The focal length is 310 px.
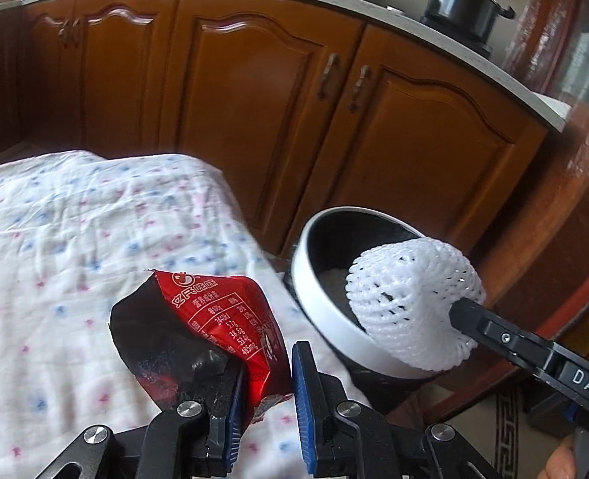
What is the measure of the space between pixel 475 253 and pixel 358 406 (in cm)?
81.2

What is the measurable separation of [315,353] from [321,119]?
561 mm

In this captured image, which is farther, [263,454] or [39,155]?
[39,155]

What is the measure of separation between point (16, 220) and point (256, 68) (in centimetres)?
58.1

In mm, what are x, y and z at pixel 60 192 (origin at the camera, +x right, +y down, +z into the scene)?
(-244, -58, 260)

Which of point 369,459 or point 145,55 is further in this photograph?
point 145,55

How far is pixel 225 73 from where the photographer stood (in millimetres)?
651

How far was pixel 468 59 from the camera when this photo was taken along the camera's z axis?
0.453 metres

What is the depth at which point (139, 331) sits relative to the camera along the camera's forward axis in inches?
3.89

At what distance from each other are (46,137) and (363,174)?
123.1cm

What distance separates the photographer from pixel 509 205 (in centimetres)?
66.2

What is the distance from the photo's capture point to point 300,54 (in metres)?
0.582

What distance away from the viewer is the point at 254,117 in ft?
2.286

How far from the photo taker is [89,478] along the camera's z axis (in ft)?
0.127

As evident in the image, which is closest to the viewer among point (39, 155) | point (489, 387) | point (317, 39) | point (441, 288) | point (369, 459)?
point (369, 459)

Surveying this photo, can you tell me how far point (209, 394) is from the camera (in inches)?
3.08

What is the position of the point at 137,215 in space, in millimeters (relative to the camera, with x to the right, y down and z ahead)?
(-147, -26, 268)
